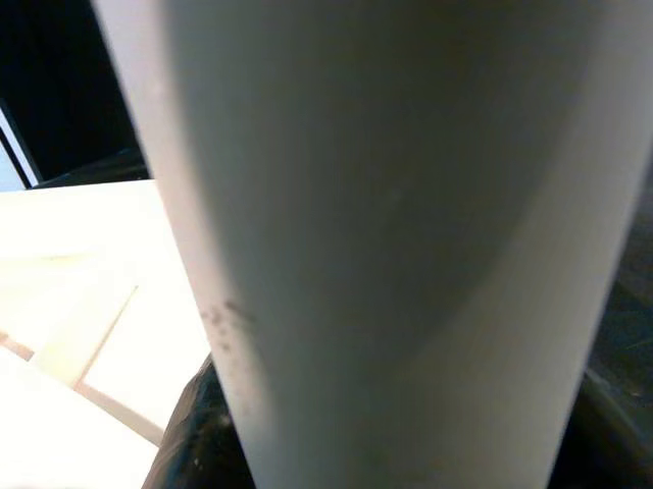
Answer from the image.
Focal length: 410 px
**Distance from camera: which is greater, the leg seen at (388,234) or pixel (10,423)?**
pixel (10,423)

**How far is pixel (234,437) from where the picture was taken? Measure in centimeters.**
approximately 6.2 centimeters

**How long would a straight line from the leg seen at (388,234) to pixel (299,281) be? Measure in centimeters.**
approximately 1.2 centimeters

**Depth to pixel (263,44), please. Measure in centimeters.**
approximately 4.0 centimeters

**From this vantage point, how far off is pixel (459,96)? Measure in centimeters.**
approximately 4.0 centimeters

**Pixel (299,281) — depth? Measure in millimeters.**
approximately 50 millimeters

